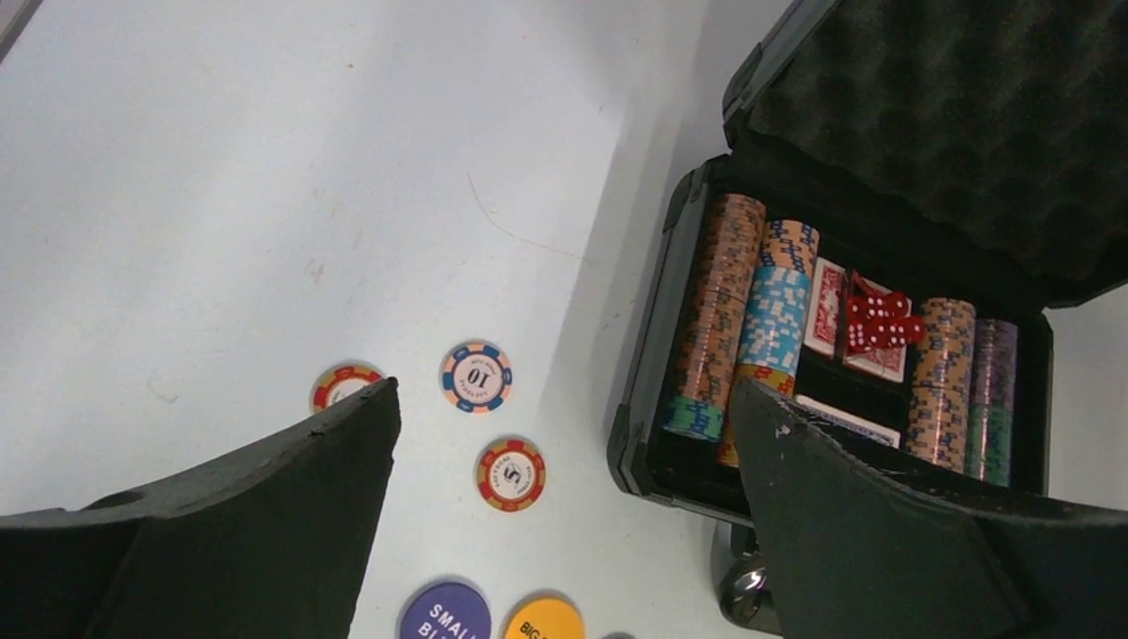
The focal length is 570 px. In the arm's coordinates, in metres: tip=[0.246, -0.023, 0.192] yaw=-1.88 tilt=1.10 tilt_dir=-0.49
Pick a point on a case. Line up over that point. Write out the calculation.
Case: pixel (926, 120)
Where the gripper would land: (458, 418)
Error right in the image ~ 0.254 m
Error up in the image ~ 0.170 m
Image right, in the arm's axes = (cos(yaw), sin(yaw)) = (cos(-1.88), sin(-1.88)) = (-0.304, -0.953)
Image up, in the arm's axes = (-sin(yaw), cos(yaw)) = (0.953, -0.304)
Move = error right * image right + error up * image up = 0.254 * (-0.304, -0.953) + 0.170 * (0.953, -0.304) = (0.085, -0.294) m
New position = tip + move = (0.246, -0.023) + (0.085, -0.294) = (0.331, -0.317) m
Distance to move = sqrt(0.085**2 + (-0.294)**2) = 0.306 m
Lined up to begin with (within 0.02 m)? 0.306 >= 0.02, so no
